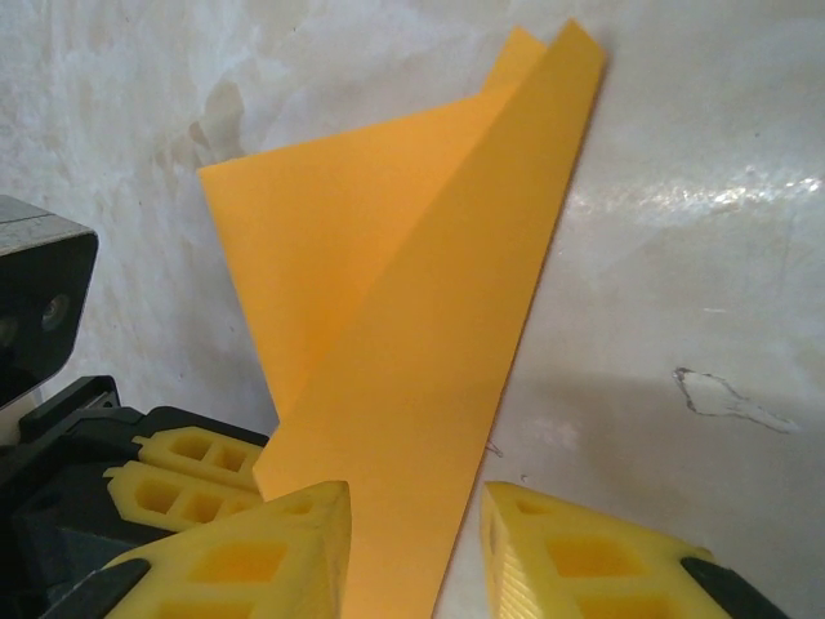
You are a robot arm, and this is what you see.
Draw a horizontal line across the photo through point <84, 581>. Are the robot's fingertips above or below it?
above
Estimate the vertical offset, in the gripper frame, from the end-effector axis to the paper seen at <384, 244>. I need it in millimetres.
36 millimetres up
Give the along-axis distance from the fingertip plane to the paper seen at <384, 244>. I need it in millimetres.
~43 millimetres
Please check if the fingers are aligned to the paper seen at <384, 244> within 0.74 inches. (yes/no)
no
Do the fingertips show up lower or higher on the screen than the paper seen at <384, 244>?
lower
